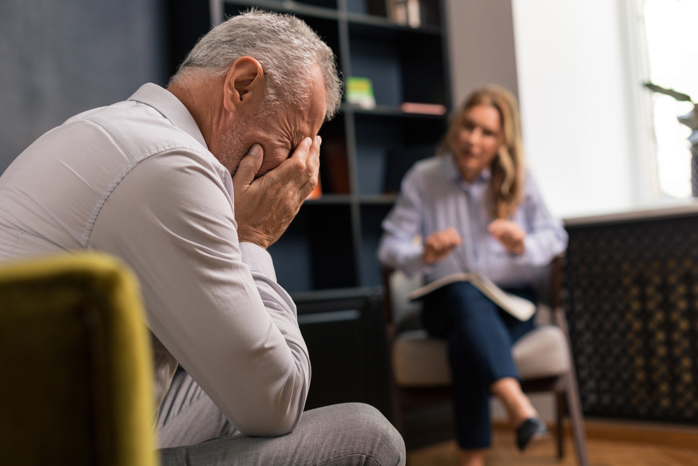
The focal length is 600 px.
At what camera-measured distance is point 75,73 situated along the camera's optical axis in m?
2.25

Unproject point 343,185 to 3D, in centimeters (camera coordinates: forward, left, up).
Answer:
(280, 3, 22)

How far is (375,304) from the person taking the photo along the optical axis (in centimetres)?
261

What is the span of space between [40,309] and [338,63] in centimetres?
260

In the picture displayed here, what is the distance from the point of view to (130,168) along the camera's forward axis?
638 mm

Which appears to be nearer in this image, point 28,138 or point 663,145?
point 28,138

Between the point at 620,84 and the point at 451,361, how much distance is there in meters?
2.08

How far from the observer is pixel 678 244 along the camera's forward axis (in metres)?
2.35

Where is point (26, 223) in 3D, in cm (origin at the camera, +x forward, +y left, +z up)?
(67, 36, 1)

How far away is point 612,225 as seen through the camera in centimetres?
252

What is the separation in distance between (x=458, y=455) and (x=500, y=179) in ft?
3.87

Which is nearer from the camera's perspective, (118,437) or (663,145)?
(118,437)

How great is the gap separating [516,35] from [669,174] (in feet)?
3.57

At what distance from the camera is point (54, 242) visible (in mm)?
660

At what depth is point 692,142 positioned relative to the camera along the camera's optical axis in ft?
6.93

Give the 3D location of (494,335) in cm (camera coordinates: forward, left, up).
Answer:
(187, -45, -32)

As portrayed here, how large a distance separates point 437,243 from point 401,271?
241mm

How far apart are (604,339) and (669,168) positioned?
1111mm

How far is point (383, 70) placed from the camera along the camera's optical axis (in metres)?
3.24

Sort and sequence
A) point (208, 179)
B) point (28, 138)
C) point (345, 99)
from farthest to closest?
1. point (345, 99)
2. point (28, 138)
3. point (208, 179)

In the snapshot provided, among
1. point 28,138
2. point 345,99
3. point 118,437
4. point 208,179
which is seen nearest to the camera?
point 118,437

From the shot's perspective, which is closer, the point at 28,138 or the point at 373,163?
the point at 28,138

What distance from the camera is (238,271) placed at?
2.15 feet
